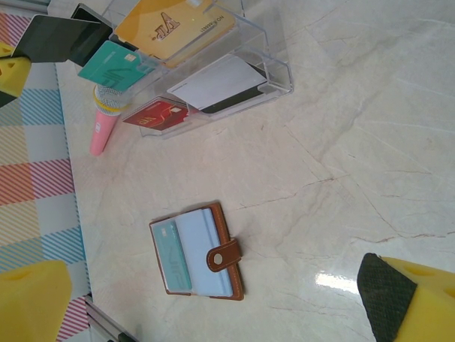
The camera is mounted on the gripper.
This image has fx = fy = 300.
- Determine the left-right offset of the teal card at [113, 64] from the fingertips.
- left by 10 centimeters
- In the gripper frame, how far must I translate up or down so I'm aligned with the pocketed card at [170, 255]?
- down by 21 centimeters
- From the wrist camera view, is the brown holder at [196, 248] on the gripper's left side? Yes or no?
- yes
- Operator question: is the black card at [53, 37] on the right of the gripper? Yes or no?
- no
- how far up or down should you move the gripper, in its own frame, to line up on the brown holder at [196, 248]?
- down by 17 centimeters
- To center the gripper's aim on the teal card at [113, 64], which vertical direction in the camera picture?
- up
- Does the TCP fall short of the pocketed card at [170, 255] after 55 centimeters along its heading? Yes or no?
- no
